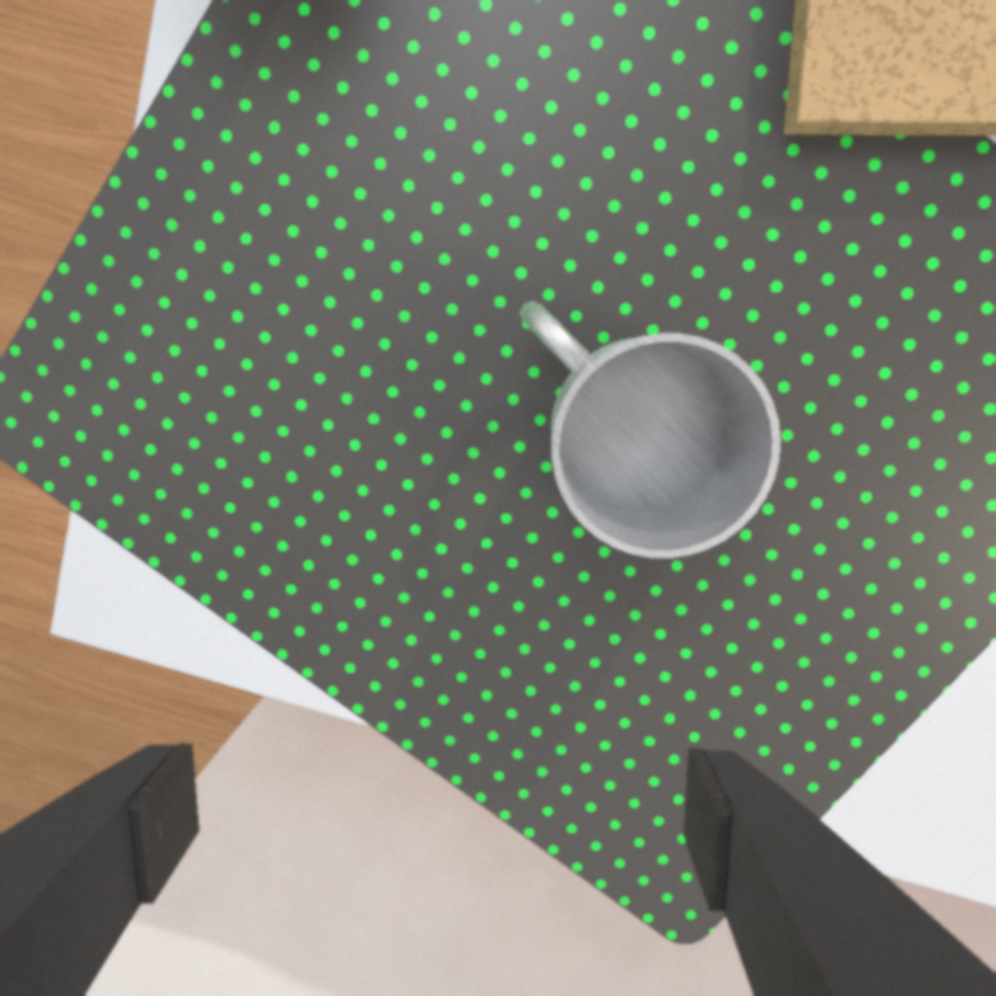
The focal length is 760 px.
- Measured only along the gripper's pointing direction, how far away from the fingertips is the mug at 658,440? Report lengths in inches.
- Approx. 10.8 inches
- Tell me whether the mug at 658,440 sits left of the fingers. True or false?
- False
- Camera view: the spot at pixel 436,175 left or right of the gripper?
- Left
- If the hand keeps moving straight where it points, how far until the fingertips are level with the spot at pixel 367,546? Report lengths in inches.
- Approx. 11.3 inches
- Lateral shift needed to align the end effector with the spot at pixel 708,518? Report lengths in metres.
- Right 0.098 metres
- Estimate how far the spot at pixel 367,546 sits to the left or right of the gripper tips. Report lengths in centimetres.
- Left 6.5 centimetres
